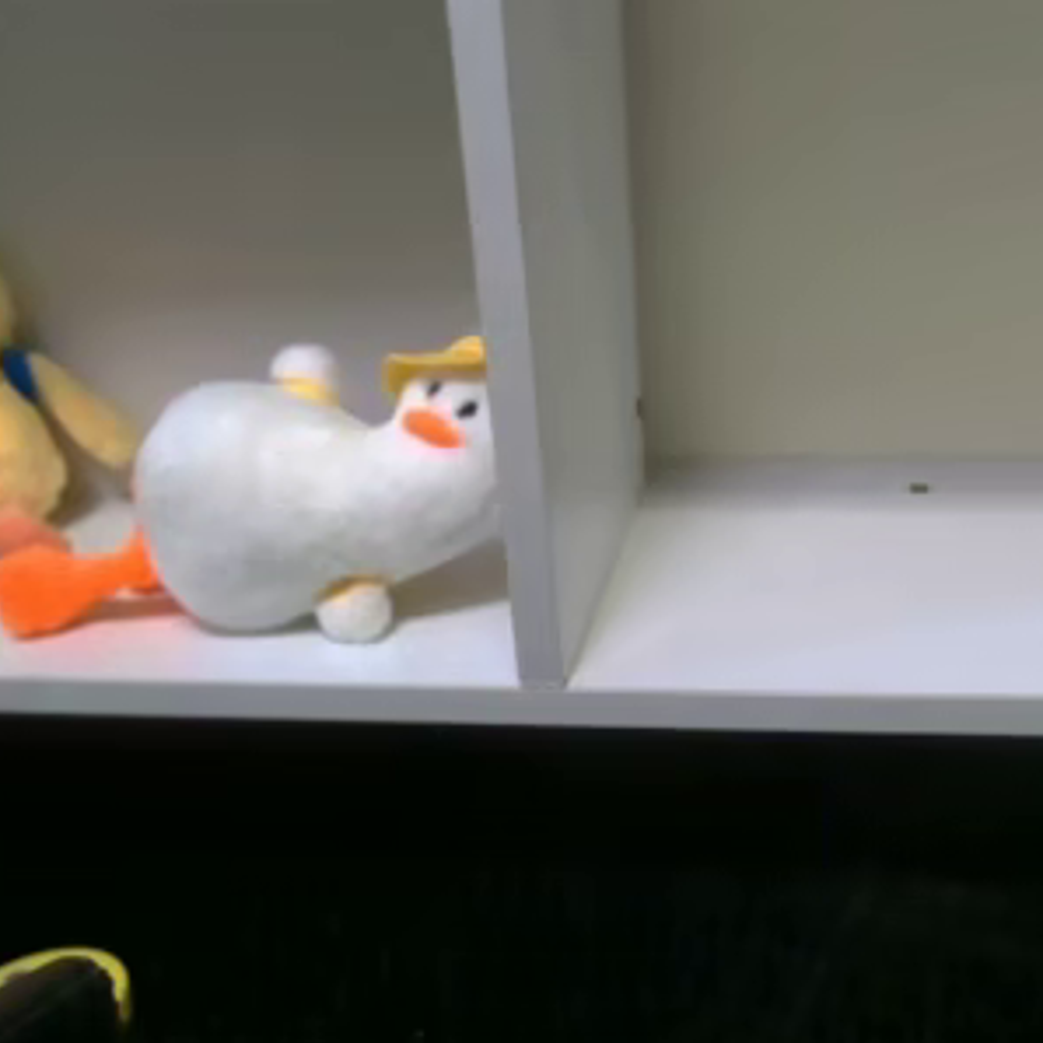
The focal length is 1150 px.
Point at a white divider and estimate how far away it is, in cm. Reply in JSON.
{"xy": [579, 117], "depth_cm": 33.7}
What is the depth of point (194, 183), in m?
0.437
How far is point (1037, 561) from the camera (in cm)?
38.9
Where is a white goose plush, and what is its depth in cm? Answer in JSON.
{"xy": [306, 505], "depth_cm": 33.1}
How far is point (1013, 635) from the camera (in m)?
0.342
